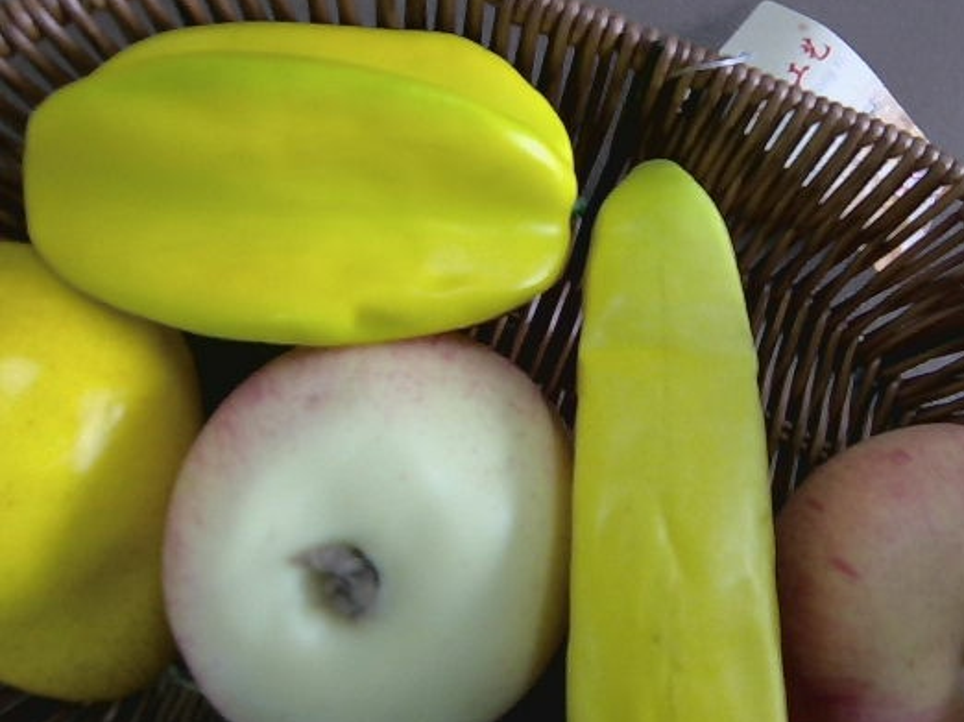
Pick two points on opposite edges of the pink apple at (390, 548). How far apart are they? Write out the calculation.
Actual size ~ 6.6 cm
Endpoints: (167, 548), (566, 548)
Size in pixels = 566 - 167 = 399 px
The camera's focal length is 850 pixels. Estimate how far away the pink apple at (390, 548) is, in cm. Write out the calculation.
Depth = focal length * actual size / size in pixels = 850 * 6.6 / 399 = 14.1 cm
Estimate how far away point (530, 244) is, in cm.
16.0
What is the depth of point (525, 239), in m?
0.159
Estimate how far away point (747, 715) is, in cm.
12.3
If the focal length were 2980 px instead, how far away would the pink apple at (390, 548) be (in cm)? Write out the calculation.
Depth = focal length * actual size / size in pixels = 2980 * 6.6 / 399 = 49.3 cm
